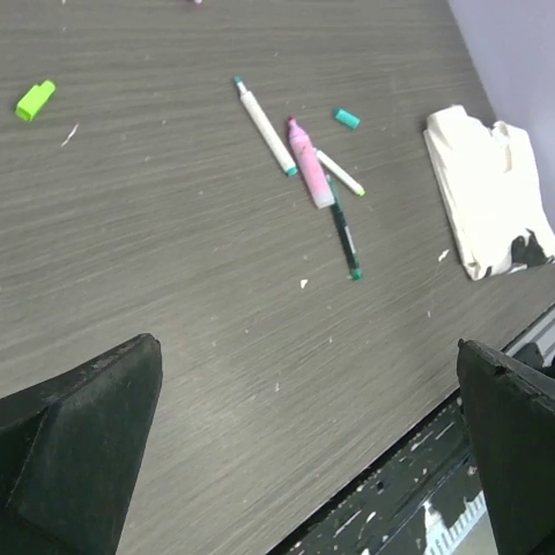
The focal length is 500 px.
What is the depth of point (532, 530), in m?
0.096
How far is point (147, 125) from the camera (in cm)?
43.4
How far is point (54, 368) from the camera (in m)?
0.348
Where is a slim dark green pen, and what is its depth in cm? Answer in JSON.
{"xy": [338, 207], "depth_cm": 54.2}
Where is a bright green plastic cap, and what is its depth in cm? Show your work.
Position in the image: (35, 98)
Edges: (19, 118), (49, 81)
Apparent size = √((49 − 19)² + (118 − 81)²) = 48 px
Real size ≈ 3.7 cm
Distance from the camera = focal length × real size / apparent size = 500 × 3.7 / 48 = 38.5 cm
